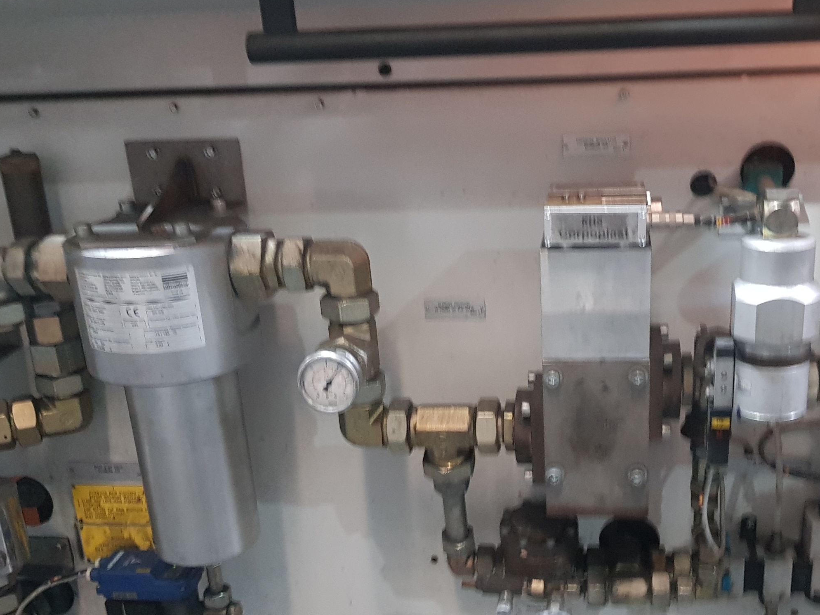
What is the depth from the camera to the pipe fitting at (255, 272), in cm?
112.1
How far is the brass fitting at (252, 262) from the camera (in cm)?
112.1
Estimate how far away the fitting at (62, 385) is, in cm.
109.6
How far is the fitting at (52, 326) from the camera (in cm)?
107.0
